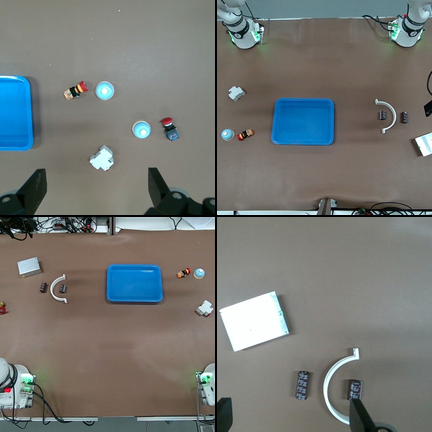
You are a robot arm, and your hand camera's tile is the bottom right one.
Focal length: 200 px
<question>How far ahead, along the approach direction, is the capacitors at pixel [301, 385] from the gripper fingers? No need to be exact. Spell it out.</question>
<answer>Twenty-nine centimetres.</answer>
